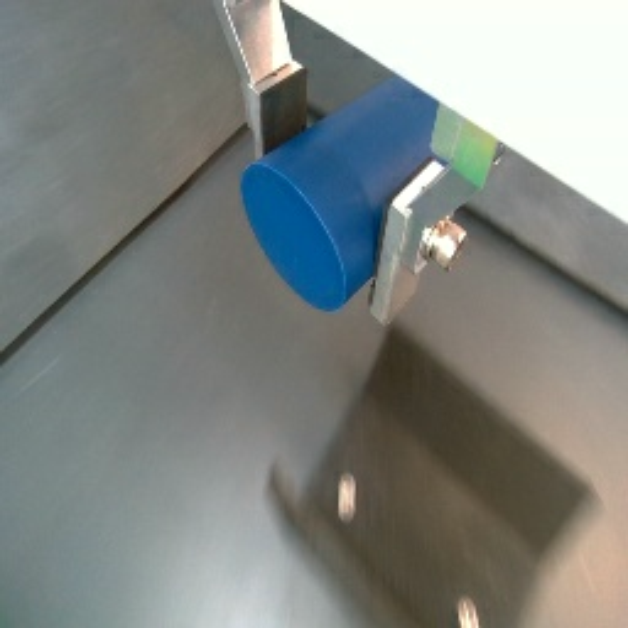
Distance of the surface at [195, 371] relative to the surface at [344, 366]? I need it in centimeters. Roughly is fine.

~10 cm.

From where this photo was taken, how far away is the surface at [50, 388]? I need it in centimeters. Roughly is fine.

~26 cm.

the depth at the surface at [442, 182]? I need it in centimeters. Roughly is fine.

~11 cm.

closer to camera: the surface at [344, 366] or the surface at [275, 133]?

The surface at [275, 133].

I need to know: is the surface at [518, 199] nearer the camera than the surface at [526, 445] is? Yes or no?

No.

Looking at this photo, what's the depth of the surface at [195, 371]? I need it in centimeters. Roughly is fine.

~26 cm.

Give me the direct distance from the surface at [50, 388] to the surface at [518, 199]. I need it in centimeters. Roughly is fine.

~35 cm.

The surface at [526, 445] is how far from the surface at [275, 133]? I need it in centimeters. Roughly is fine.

~18 cm.

